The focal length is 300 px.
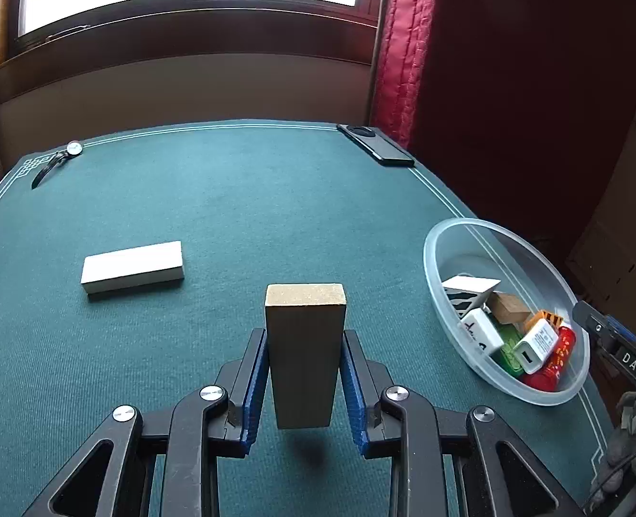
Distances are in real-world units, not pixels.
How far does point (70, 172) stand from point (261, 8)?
1.721ft

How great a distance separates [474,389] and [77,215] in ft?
1.41

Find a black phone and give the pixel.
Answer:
[376, 151]

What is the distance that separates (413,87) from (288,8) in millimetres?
386

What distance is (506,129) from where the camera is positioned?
562mm

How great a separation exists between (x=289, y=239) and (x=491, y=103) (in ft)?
1.88

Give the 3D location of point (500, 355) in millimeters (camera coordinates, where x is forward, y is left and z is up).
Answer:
(200, -152, -79)

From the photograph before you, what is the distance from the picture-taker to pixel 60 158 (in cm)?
31.1

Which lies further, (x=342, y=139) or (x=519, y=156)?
(x=519, y=156)

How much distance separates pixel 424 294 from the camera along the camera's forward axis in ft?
0.85

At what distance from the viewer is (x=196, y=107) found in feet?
1.91

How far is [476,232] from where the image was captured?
323 mm

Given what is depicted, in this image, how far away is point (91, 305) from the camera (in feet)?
0.60

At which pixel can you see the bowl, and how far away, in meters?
(450, 242), 0.302 meters

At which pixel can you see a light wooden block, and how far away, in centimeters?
[305,352], 11.0 centimeters

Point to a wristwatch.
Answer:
[58, 160]

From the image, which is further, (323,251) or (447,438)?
(323,251)

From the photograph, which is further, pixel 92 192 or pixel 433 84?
pixel 433 84

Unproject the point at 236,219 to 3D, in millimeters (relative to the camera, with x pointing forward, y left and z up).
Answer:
(286, 81, 40)

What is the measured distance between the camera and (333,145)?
47.2cm

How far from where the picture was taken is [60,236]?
223mm

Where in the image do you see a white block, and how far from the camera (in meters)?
(133,266), 0.200 meters
